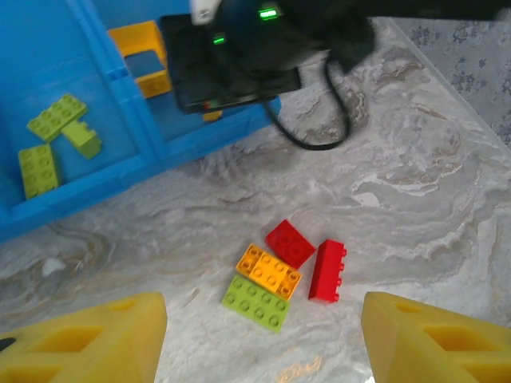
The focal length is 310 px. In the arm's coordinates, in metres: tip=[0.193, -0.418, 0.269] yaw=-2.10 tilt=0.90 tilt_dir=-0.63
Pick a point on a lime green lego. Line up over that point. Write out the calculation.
Lime green lego: at (245, 298)
Where the gripper would land: (232, 332)
Error right in the image ≈ 0.011 m
Error up in the image ≈ 0.029 m
Image right, in the arm's axes = (cos(yaw), sin(yaw)) = (cos(-2.10), sin(-2.10)) = (-0.505, -0.863)
Image up, in the arm's axes = (-sin(yaw), cos(yaw)) = (0.863, -0.505)
Move = error right × image right + error up × image up = 0.011 × (-0.505, -0.863) + 0.029 × (0.863, -0.505) = (0.019, -0.024) m
Goal = tip + move = (0.193, -0.418) + (0.019, -0.024) = (0.212, -0.442) m
Length of the move = √(0.019² + (-0.024)²) = 0.031 m
Lined up to begin with (within 0.02 m)? 0.031 ≥ 0.02, so no
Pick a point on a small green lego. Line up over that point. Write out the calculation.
Small green lego: at (37, 167)
Where the gripper would land: (232, 332)
Error right in the image ≈ -0.221 m
Error up in the image ≈ 0.160 m
Image right, in the arm's axes = (cos(yaw), sin(yaw)) = (cos(-2.10), sin(-2.10)) = (-0.505, -0.863)
Image up, in the arm's axes = (-sin(yaw), cos(yaw)) = (0.863, -0.505)
Move = error right × image right + error up × image up = -0.221 × (-0.505, -0.863) + 0.160 × (0.863, -0.505) = (0.250, 0.110) m
Goal = tip + move = (0.193, -0.418) + (0.250, 0.110) = (0.443, -0.308) m
Length of the move = √(0.250² + 0.110²) = 0.273 m
Lined up to begin with (within 0.02 m)? 0.273 ≥ 0.02, so no
